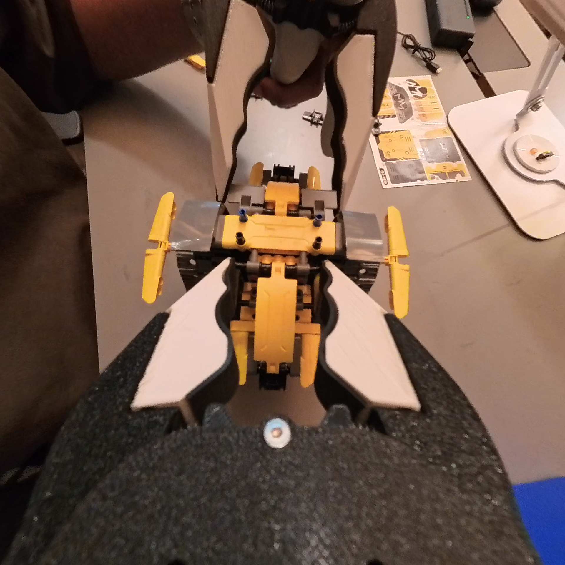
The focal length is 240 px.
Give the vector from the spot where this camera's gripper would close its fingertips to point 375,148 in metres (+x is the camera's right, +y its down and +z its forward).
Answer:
(0.129, -0.172, 0.177)

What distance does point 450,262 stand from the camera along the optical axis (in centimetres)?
29.0

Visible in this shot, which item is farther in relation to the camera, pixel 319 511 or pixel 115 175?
pixel 115 175

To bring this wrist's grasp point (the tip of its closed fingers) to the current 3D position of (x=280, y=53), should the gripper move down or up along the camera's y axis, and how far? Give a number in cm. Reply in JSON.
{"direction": "up", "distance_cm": 14.3}

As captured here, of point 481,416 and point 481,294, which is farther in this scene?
point 481,294

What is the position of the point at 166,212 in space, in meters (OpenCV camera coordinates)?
(-0.090, -0.054, 0.184)

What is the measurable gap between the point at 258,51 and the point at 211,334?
0.155 metres

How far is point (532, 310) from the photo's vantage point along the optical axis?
28.0 cm

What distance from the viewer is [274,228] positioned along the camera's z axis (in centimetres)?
15.1

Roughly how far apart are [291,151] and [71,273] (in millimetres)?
298

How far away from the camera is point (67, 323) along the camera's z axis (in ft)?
0.776

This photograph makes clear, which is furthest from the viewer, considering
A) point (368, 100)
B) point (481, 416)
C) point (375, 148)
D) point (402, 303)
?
point (375, 148)

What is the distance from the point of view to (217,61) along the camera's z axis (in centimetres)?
13.0

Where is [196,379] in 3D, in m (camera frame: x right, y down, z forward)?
(-0.024, 0.027, 0.067)

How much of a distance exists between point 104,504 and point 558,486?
1.226ft

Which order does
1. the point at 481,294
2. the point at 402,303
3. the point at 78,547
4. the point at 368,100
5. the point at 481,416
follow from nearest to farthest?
the point at 78,547 < the point at 368,100 < the point at 402,303 < the point at 481,416 < the point at 481,294

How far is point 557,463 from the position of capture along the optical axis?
23.8 centimetres

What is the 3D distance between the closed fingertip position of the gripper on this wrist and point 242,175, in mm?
203

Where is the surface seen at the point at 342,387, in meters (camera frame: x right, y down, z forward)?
(0.017, 0.030, 0.068)

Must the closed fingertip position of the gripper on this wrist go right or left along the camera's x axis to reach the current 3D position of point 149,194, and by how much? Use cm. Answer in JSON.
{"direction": "left", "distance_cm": 16.3}

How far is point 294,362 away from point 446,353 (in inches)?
7.48

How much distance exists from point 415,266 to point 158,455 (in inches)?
12.08

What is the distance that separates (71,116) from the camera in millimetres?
394

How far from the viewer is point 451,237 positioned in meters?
0.300

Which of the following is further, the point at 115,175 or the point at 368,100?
the point at 115,175

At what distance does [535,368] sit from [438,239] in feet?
0.575

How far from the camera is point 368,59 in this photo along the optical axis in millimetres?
141
